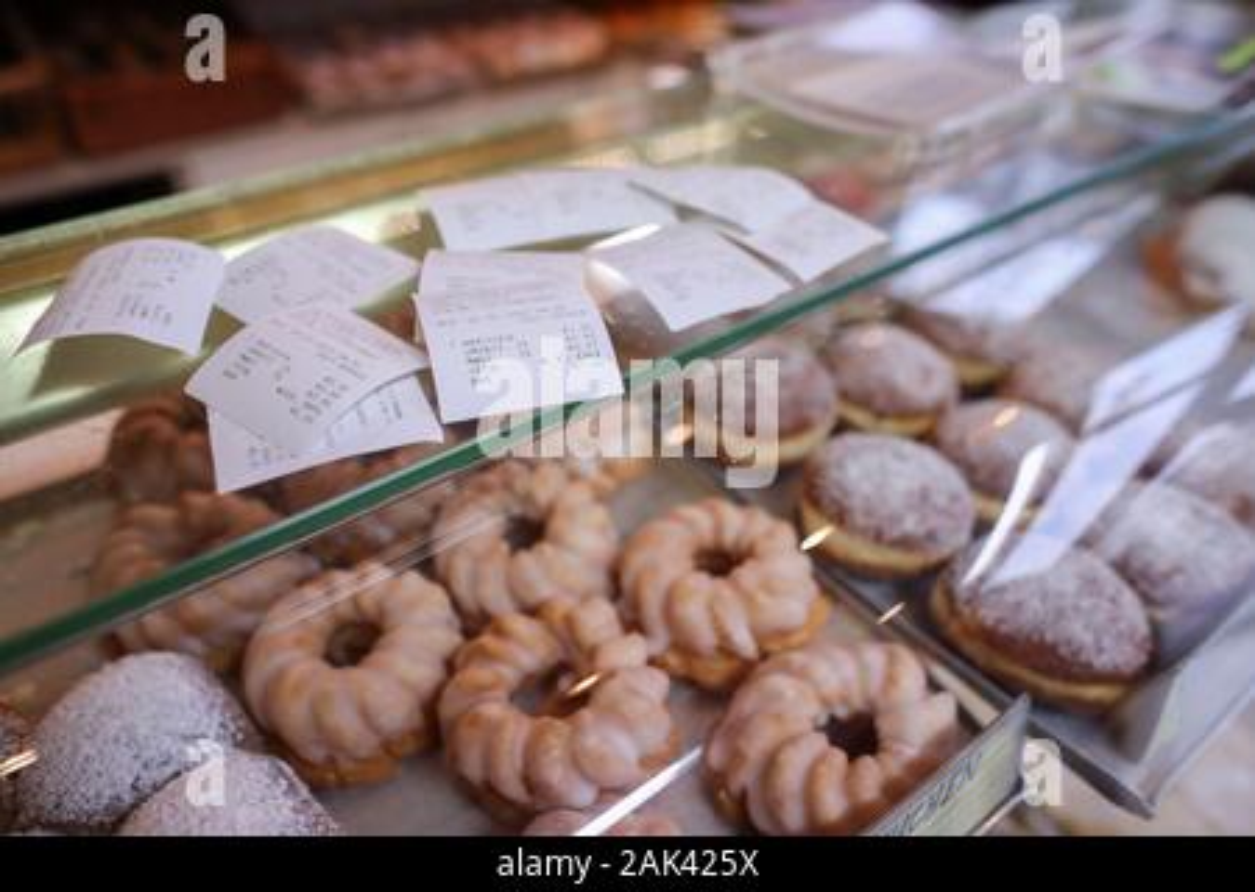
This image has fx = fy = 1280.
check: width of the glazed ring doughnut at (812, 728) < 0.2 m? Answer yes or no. yes
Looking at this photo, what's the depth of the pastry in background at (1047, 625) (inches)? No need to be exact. 19 in
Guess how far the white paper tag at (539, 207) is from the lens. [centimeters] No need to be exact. 46 cm
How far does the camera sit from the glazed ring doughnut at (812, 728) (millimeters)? 457 mm
